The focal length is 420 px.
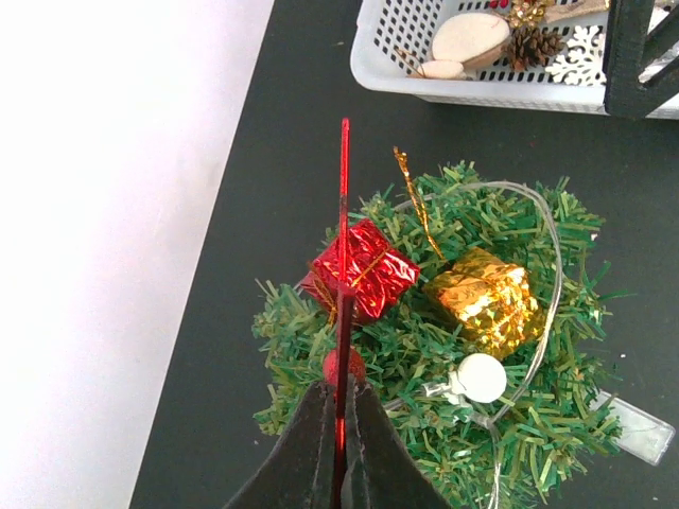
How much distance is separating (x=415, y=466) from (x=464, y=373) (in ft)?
0.263

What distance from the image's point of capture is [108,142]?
1.533 feet

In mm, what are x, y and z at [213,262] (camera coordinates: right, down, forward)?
(-180, 7, 593)

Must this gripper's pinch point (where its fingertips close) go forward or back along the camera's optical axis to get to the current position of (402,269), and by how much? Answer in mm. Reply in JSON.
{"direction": "forward", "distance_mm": 60}

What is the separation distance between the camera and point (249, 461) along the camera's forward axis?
51.4 centimetres

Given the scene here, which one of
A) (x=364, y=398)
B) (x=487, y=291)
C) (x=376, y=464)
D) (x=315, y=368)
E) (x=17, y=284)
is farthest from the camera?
(x=17, y=284)

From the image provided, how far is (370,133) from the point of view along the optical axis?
0.496 metres

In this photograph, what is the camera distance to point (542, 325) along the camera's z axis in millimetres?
157

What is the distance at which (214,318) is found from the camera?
1.895ft

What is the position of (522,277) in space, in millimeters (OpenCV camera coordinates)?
(66, 7, 151)

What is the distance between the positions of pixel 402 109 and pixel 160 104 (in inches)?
11.52

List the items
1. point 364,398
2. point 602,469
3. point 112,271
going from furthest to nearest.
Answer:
point 112,271
point 602,469
point 364,398

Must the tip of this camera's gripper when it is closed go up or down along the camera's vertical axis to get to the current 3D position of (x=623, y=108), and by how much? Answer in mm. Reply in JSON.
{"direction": "up", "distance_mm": 95}

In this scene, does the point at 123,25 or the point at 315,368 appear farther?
the point at 123,25

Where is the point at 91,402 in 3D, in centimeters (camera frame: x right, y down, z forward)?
(-31.6, 18.4, 52.5)

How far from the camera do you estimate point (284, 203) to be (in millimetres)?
545

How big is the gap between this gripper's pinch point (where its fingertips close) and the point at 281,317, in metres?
0.106

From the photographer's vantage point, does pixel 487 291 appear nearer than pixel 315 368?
Yes

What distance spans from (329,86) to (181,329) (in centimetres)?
39.7

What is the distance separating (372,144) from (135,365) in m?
0.431

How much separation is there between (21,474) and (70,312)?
19.5 cm

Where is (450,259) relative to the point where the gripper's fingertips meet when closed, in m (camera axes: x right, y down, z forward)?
(0.046, -0.032, 0.082)

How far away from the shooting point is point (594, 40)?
0.379 m

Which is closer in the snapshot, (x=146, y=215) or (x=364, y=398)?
(x=364, y=398)

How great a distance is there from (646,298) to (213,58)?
1.831 ft

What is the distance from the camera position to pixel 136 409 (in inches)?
22.99

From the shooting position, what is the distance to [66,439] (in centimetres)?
50.9
